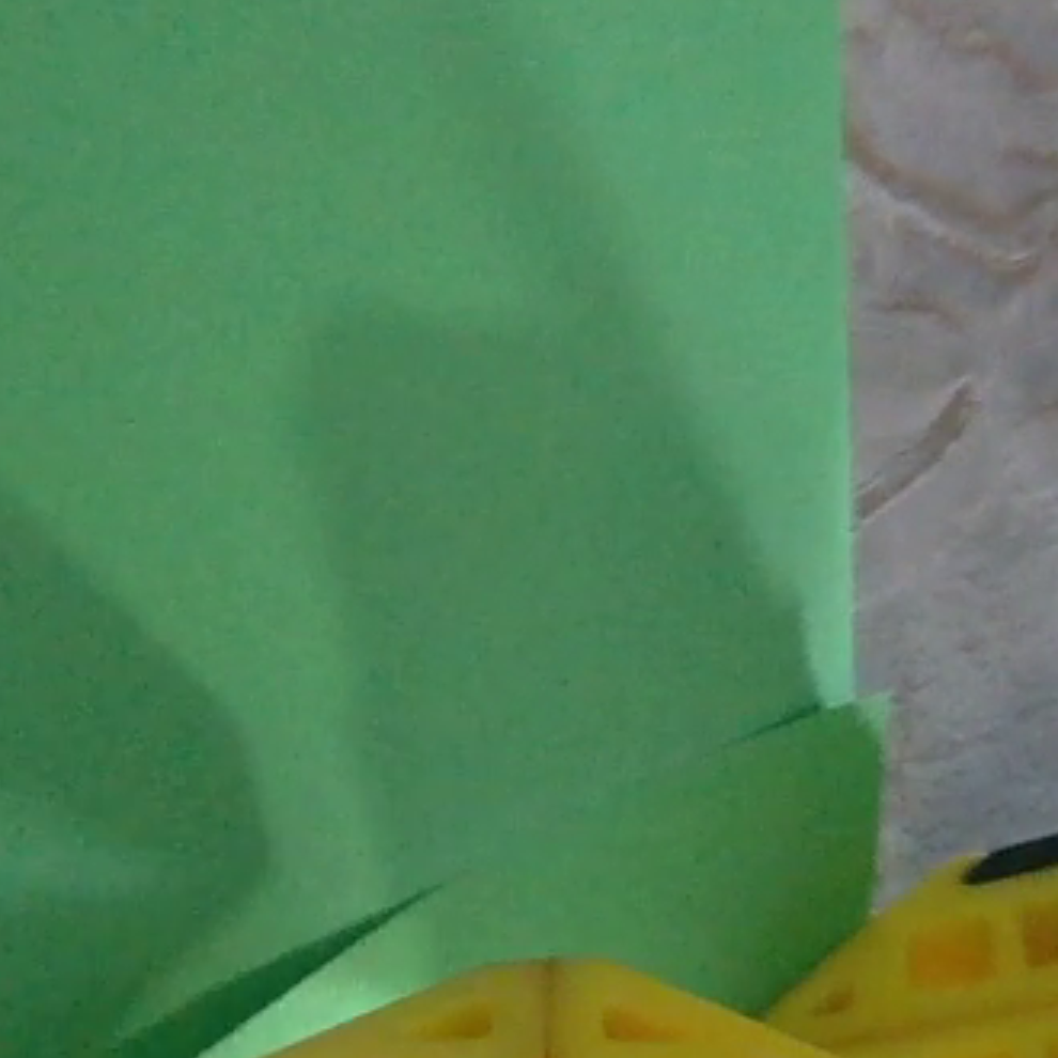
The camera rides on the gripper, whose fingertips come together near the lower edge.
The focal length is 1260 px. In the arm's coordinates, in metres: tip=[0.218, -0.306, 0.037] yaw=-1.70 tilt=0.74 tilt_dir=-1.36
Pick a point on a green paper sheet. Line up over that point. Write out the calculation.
Green paper sheet: at (197, 274)
Going straight down, the gripper lands at: (384, 931)
Offset right in the picture ≈ -0.014 m
Offset up in the picture ≈ 0.056 m
Picture right, in the arm's axes = (cos(yaw), sin(yaw)) = (cos(-1.70), sin(-1.70)) = (-0.129, -0.992)
Picture up, in the arm's axes = (-sin(yaw), cos(yaw)) = (0.992, -0.129)
Move = offset right × picture right + offset up × picture up = -0.014 × (-0.129, -0.992) + 0.056 × (0.992, -0.129) = (0.057, 0.007) m
Goal = tip + move = (0.218, -0.306) + (0.057, 0.007) = (0.275, -0.299) m
Distance to move = √(0.057² + 0.007²) = 0.057 m
Lined up before the move (within 0.02 m)? 0.057 ≥ 0.02, so no
